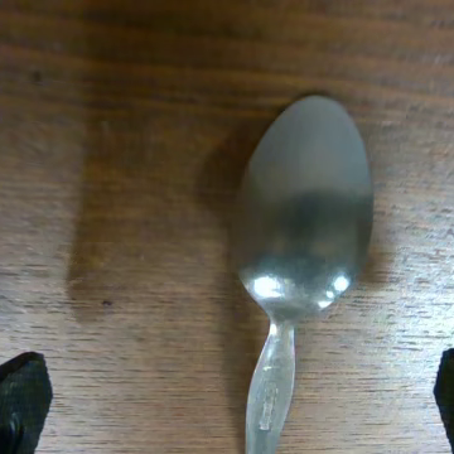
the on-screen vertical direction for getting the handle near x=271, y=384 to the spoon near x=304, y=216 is up
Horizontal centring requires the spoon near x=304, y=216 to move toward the left.
